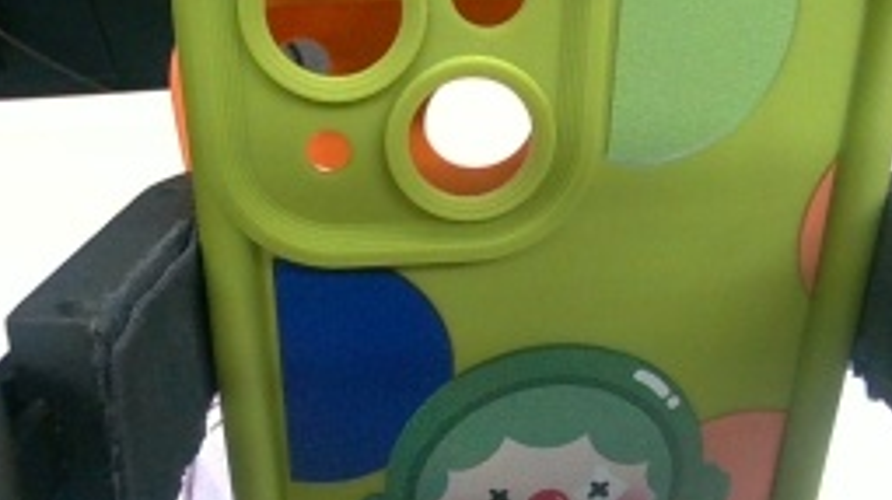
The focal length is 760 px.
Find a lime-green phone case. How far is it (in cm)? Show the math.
Location: (554, 250)
Edges: (197, 208), (883, 208)
Size in pixels = 883 - 197 = 686 px
Physical size ~ 7.2 cm
Distance from the camera = focal length * physical size / size in pixels = 760 * 7.2 / 686 = 8.0 cm
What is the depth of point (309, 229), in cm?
7.6
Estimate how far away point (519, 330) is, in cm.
8.2
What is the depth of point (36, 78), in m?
1.153
